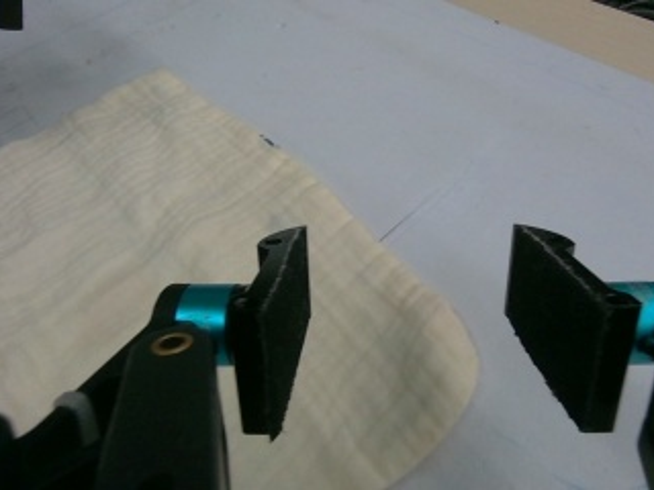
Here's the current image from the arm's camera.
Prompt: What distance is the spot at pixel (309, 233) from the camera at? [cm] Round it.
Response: 21 centimeters.

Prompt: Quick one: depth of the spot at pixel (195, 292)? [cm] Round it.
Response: 8 centimeters.

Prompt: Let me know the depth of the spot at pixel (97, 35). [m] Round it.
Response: 0.36 meters.

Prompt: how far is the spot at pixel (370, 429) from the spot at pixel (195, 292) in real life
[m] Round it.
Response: 0.10 meters.

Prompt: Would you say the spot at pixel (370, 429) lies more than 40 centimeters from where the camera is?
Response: No.

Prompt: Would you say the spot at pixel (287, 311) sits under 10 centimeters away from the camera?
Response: Yes.

